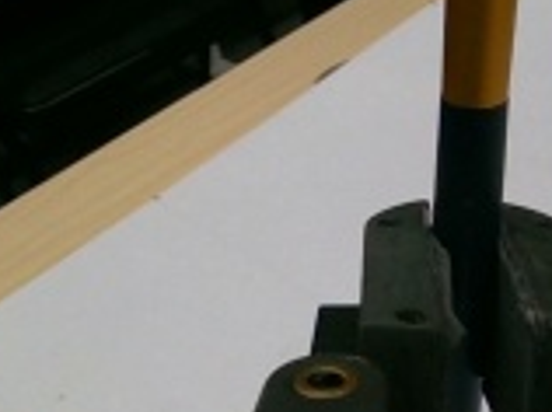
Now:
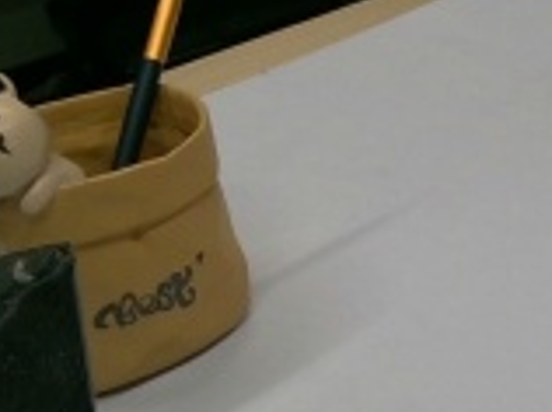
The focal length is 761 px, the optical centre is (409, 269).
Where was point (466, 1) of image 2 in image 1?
[399, 48]
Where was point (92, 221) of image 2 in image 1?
out of view
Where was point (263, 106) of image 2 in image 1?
[156, 260]
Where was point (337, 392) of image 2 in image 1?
out of view
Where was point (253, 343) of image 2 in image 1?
out of view
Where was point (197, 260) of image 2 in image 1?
out of view
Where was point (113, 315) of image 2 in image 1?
out of view
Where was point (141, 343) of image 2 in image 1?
out of view
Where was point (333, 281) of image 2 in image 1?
out of view
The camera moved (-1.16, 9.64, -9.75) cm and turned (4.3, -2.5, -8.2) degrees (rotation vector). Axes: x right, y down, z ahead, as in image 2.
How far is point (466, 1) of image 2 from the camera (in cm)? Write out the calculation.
In image 1: (399, 48)
Lens distortion: small
With the camera's turn undone = (399, 48) rotated by (-4.3, 2.5, 8.2) degrees = (459, 111)
Disparity in y = 111 - 1 = 110 px
Pixels from centre = 111 - 269 = -158 px
Depth = (focal length * move down - pixels from centre * move ahead) / disparity = (761 * 9.64 - (-158) * (-9.75)) / 110 = (7336.04 - 1540.5) / 110 = 5795.54 / 110 = 52.7 cm
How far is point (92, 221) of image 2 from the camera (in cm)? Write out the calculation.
In image 1: out of view, so can't triangulate
Depth ≈ 21.8 cm
